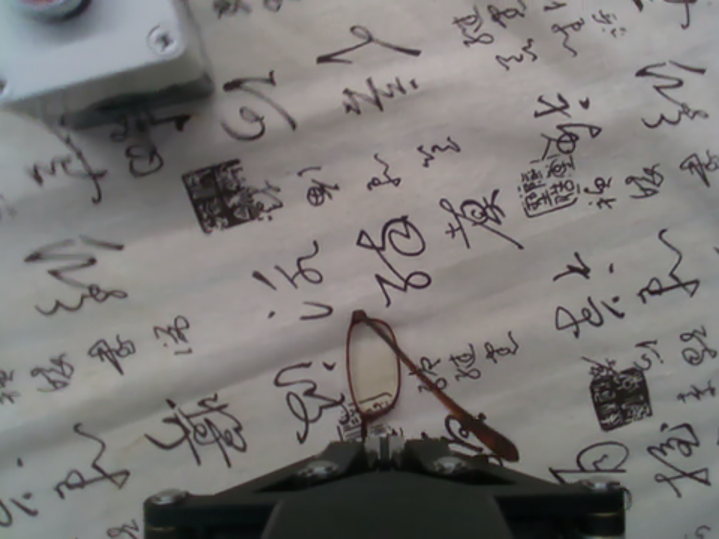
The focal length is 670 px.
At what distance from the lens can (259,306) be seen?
1.093ft

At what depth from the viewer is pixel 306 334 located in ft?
1.103

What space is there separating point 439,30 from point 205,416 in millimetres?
220

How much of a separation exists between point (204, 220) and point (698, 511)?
0.304 meters

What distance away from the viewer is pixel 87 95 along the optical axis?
0.259 m

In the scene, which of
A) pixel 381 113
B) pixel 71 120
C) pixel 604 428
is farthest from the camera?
pixel 604 428

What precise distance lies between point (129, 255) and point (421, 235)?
0.458 feet

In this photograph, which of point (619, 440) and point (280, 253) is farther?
point (619, 440)

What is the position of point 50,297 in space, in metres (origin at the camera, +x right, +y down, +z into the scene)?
(-0.143, 0.013, 0.325)

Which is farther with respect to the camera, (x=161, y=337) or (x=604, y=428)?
(x=604, y=428)

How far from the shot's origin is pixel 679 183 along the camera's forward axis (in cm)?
34.3

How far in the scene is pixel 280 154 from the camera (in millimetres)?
327

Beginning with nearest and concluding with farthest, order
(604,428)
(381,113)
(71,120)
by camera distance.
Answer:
(71,120)
(381,113)
(604,428)

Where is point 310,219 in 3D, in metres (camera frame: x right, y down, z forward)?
(-0.024, -0.025, 0.332)

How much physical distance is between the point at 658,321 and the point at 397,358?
14.0 cm

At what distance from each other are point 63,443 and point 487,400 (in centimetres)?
20.7

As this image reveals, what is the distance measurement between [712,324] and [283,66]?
10.18 inches

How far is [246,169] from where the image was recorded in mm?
327

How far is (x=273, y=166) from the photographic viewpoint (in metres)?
0.328

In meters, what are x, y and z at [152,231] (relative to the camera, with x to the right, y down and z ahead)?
(-0.098, -0.018, 0.326)

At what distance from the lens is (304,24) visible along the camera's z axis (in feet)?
1.061

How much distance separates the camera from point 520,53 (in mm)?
332

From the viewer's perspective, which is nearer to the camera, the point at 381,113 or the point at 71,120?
the point at 71,120
